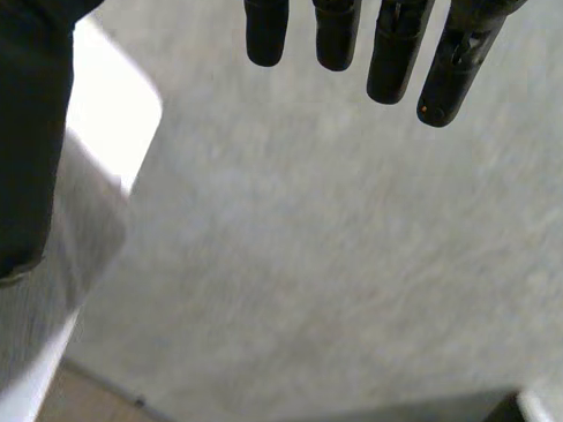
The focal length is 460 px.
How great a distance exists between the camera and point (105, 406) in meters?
0.999

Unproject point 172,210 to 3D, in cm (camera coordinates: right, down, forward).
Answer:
(-17.9, -0.1, 73.4)

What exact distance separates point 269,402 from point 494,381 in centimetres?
51.8

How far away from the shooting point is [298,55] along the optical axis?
1.932 ft

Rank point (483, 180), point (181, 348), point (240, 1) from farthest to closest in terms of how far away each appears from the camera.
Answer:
point (181, 348)
point (483, 180)
point (240, 1)

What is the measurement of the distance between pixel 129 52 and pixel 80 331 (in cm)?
62.5

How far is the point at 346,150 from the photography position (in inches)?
26.55

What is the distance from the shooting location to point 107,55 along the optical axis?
540 mm

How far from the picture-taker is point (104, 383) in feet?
3.382

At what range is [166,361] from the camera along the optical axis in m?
0.993

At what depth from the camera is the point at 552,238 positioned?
781mm

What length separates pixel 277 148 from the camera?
66.9 cm

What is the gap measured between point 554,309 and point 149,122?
0.815m

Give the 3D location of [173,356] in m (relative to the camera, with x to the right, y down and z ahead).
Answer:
(-0.239, 0.324, 0.981)

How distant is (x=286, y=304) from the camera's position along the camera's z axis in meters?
0.879

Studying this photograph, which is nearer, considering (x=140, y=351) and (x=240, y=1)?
(x=240, y=1)

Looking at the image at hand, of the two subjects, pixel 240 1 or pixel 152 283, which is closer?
pixel 240 1

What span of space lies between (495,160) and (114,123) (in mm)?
534

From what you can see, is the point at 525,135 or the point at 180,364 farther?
the point at 180,364

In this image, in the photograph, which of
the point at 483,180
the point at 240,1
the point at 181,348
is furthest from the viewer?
the point at 181,348

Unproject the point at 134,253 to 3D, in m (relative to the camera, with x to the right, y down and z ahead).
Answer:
(-0.262, 0.075, 0.791)

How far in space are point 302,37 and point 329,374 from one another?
2.425 ft

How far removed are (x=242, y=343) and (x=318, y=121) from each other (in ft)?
1.722
